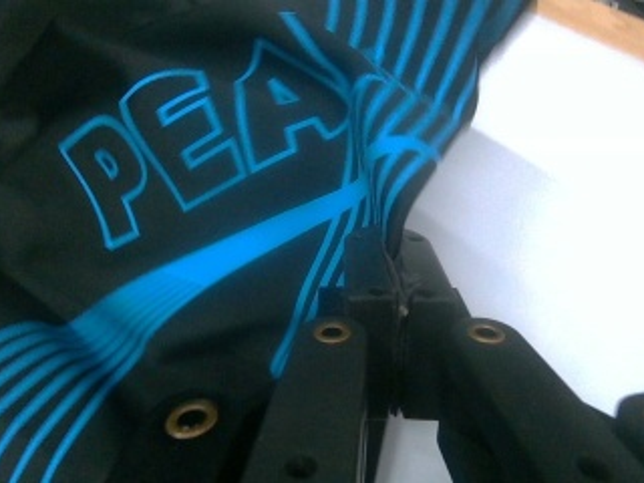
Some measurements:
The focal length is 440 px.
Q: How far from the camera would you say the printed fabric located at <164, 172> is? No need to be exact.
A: around 0.19 metres
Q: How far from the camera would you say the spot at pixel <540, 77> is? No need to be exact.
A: around 0.28 metres
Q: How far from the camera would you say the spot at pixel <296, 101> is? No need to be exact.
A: around 0.18 metres
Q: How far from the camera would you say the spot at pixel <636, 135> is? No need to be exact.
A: around 0.25 metres
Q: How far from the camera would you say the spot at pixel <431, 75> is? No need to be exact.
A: around 0.18 metres
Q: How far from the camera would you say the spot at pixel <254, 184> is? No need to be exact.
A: around 0.18 metres
